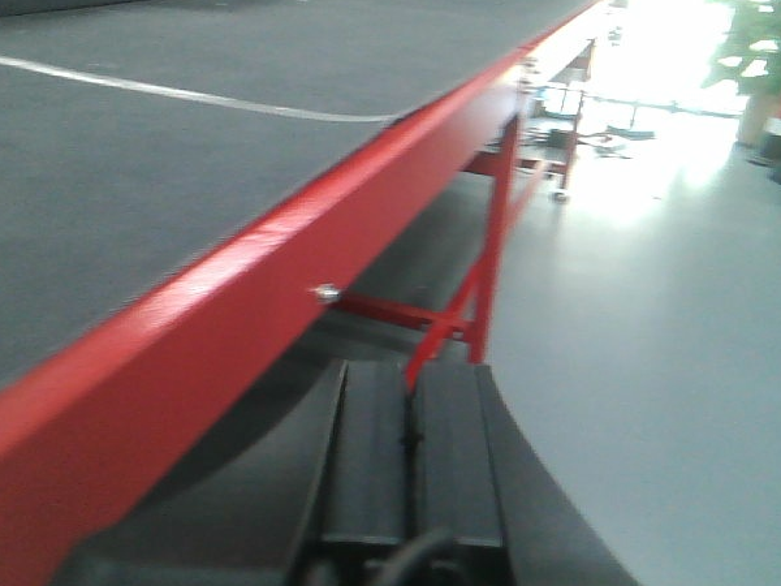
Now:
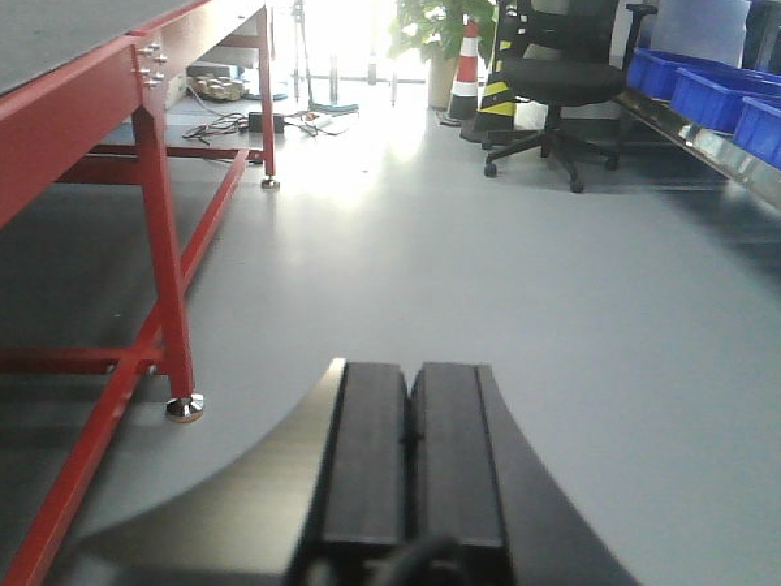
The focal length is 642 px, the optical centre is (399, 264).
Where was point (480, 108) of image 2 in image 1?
out of view
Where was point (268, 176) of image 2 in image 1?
[561, 189]
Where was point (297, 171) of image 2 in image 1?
[588, 188]
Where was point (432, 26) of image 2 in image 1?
[761, 59]
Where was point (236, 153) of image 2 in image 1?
[536, 164]
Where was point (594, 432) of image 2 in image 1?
out of view
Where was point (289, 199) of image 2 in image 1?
[575, 213]
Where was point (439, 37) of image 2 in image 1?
[767, 71]
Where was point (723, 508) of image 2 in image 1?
out of view
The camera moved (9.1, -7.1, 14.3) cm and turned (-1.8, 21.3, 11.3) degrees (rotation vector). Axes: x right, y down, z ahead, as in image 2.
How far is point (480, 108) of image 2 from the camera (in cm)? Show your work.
Match in image 1: out of view, so can't triangulate
Estimated depth ≈ 328.7 cm
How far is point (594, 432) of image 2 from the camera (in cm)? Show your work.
Match in image 1: out of view, so can't triangulate
Estimated depth ≈ 140.7 cm
